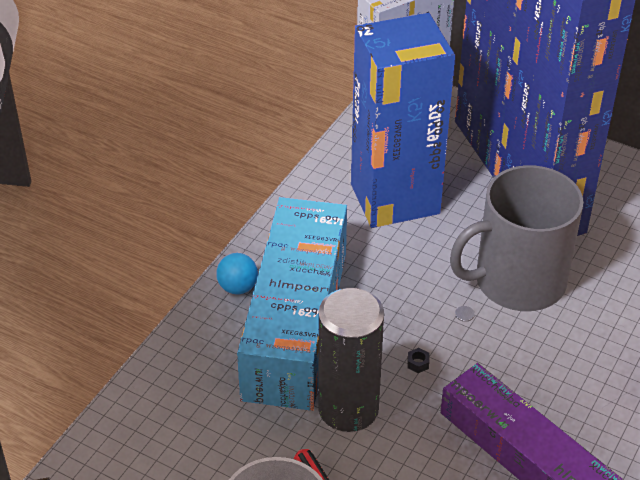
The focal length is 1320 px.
How far are the ball @ [237, 273] and the nut @ [418, 365] from each other? Report lengths in m. Roughly is fine. Return JSON.
Answer:
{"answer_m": 0.2}
How far are point [259, 178] and point [283, 370] from each other? Report lengths in m. Roughly is fine. Return JSON.
Answer:
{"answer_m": 1.4}
How far are the box @ [291, 304] and point [250, 203] from each other? Report lengths in m. Roughly is fine. Return JSON.
Answer:
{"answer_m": 1.3}
How far are the mug @ [520, 252] and point [88, 7] from each other? Report lengths in m. Roughly is fine. Return JSON.
Answer:
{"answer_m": 1.9}
How far are point [457, 38] and point [481, 89] from each other? Report lengths in m. Roughly is fine. Return JSON.
Answer:
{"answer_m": 0.3}
